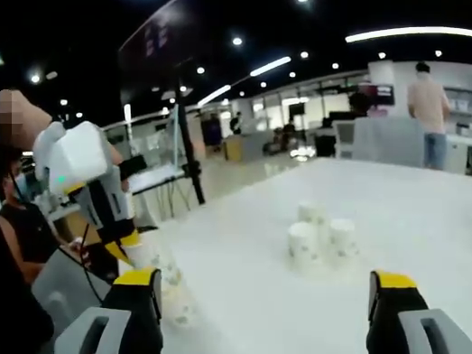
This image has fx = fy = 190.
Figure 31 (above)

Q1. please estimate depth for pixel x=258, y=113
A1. 554.3 centimeters

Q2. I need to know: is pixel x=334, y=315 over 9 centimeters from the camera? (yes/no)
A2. Yes

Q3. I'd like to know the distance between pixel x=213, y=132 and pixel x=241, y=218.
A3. 525.0 centimeters

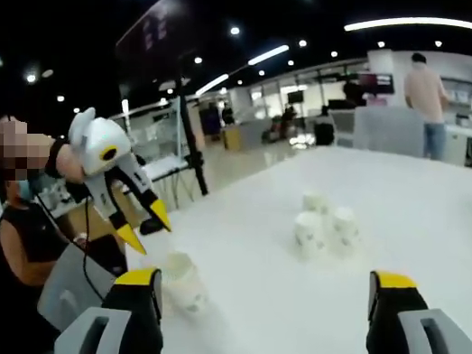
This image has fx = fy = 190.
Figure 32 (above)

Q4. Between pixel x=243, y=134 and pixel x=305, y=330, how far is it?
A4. 522.5 centimeters

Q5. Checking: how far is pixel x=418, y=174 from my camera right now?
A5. 49.9 centimeters

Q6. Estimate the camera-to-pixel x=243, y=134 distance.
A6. 522.3 centimeters

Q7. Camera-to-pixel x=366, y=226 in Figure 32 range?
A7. 35.7 centimeters

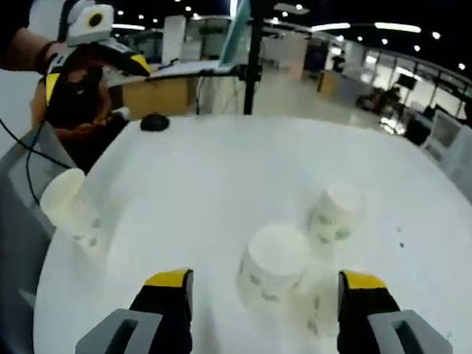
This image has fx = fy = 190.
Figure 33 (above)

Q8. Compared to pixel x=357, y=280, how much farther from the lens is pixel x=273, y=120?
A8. 50.1 centimeters

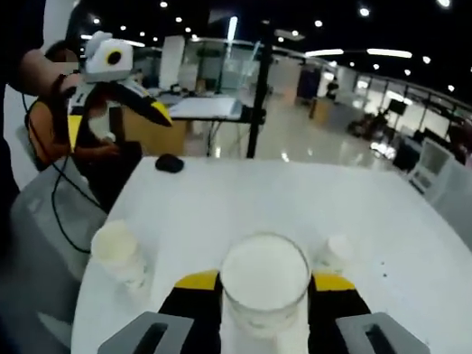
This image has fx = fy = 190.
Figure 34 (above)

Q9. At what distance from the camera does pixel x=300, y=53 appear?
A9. 444.3 centimeters

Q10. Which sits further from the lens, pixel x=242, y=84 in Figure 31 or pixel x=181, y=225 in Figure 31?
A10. Pixel x=242, y=84 in Figure 31

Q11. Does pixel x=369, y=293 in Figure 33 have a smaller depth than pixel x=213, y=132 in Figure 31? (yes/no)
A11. Yes

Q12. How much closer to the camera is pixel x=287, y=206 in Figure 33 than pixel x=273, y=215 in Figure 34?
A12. 14.5 centimeters

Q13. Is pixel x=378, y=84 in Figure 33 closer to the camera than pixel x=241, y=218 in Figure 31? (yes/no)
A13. No

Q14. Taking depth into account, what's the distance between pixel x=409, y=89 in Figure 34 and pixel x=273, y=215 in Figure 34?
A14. 559.9 centimeters

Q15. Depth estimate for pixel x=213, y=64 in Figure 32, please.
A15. 472.2 centimeters

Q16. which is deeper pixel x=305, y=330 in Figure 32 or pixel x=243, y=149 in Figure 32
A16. Pixel x=243, y=149 in Figure 32

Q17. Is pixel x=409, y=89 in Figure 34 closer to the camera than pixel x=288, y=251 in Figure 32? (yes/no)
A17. No

